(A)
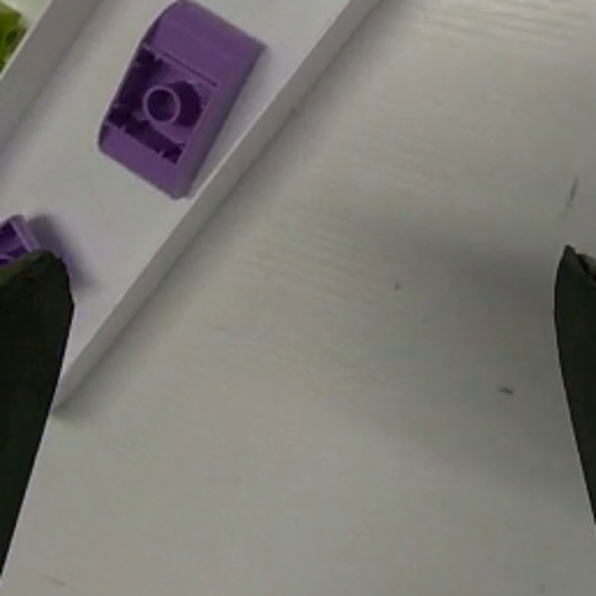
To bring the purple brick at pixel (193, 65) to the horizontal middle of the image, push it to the right.
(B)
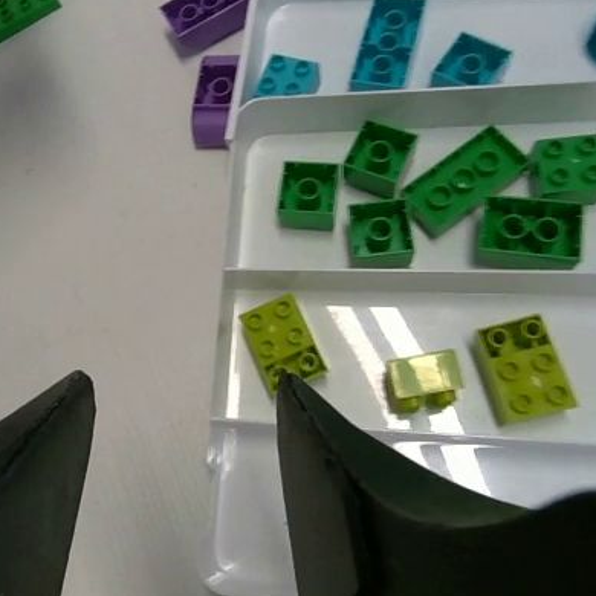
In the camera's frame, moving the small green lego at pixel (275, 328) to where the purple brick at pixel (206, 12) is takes 1.4 in left, 8.2 in up and 3.1 in forward.
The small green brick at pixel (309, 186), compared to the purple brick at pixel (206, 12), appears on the right side in the image.
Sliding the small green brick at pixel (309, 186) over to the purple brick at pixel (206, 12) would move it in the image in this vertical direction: up.
